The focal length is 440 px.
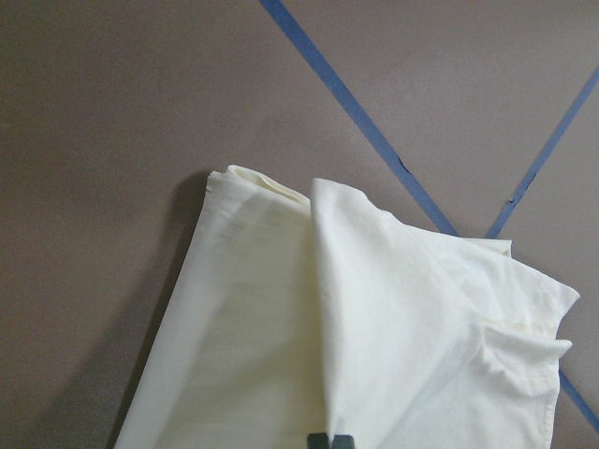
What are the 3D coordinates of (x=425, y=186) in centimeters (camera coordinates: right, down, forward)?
(8.3, -2.7, 28.9)

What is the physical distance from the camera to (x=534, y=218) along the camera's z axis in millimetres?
345

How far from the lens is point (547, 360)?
1.034ft

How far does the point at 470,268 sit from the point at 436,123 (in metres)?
0.098

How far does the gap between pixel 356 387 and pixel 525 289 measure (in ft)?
0.614

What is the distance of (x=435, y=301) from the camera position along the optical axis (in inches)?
8.99

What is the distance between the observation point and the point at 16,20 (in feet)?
0.590

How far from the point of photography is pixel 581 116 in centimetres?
36.1

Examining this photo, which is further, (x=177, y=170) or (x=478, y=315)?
(x=478, y=315)

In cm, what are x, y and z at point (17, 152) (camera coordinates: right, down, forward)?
(-12.0, -3.2, 18.4)

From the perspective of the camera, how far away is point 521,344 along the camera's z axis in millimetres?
295

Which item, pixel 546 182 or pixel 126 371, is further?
pixel 546 182

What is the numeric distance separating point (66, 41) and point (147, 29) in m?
0.035

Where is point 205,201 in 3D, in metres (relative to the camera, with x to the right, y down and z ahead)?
(-0.048, -0.013, 0.220)

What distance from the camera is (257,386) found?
22.0 cm

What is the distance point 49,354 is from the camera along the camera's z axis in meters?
0.196

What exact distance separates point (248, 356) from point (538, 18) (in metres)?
0.322

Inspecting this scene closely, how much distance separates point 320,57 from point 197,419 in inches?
8.03

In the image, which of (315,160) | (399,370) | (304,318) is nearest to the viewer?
(399,370)

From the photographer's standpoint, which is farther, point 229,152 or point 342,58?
point 342,58

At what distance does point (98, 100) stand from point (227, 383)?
0.489ft

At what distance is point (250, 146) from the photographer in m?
0.231

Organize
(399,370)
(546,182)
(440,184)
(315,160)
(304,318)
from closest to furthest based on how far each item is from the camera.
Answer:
(399,370) → (304,318) → (315,160) → (440,184) → (546,182)
